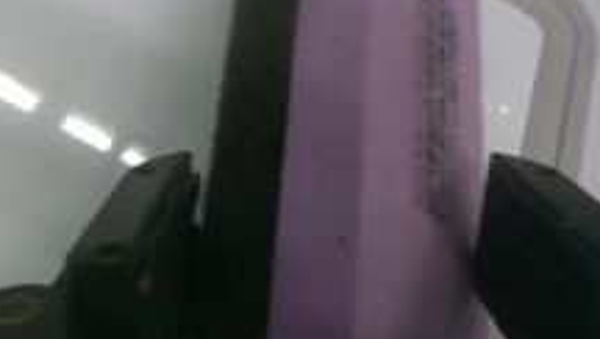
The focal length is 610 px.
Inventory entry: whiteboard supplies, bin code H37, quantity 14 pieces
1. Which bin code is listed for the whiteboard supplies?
H37
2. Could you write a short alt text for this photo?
A blurry close-up of a robot gripper around a two-tone block on a glossy pale surface.
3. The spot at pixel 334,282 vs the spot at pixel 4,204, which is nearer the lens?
the spot at pixel 334,282
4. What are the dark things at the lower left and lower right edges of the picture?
Gripper fingers
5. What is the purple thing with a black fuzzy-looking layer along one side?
It looks like a whiteboard eraser with a dark felt pad.
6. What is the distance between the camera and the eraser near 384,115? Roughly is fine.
8 centimeters
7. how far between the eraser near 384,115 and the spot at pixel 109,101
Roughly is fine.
7 centimeters
